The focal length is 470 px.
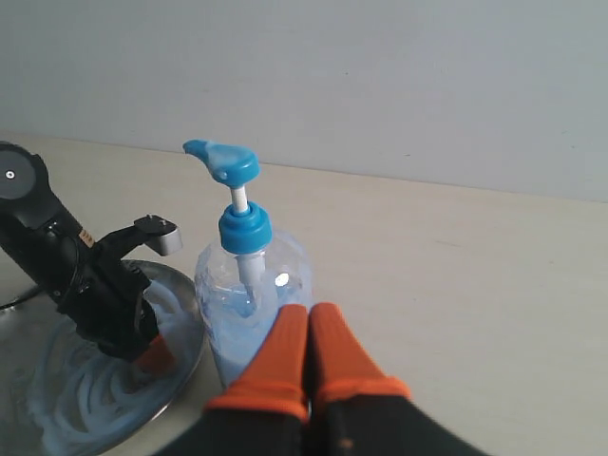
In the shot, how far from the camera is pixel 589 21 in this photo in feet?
1.674

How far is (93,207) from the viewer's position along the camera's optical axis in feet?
2.420

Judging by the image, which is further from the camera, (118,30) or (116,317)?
(118,30)

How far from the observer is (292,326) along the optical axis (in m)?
0.102

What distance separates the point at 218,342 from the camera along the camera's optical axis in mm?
345

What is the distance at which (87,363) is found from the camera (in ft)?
1.618

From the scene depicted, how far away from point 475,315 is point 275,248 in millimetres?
279

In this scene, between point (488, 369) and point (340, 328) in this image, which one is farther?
point (488, 369)

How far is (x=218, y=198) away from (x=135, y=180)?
16.7 centimetres

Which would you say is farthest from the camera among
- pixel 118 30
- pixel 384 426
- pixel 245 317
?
pixel 118 30

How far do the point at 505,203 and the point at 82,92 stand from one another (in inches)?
29.13

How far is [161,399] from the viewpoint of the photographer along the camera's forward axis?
44.8 cm

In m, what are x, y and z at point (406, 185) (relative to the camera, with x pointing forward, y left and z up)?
(0.709, -0.157, 0.036)

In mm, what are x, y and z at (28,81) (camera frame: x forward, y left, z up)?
(889, 516, 242)

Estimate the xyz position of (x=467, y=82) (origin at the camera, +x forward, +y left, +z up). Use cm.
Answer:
(59.7, -20.9, 16.2)

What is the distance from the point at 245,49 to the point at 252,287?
1.521ft

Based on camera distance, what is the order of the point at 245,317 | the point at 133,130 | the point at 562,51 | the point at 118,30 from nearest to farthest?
the point at 245,317, the point at 562,51, the point at 118,30, the point at 133,130

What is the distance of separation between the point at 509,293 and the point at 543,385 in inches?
4.49

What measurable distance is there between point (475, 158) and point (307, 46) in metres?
0.281

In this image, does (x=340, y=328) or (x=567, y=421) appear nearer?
(x=340, y=328)

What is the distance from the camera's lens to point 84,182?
2.630 feet

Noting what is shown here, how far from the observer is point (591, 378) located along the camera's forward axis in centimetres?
43.1

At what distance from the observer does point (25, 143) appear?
0.951 meters
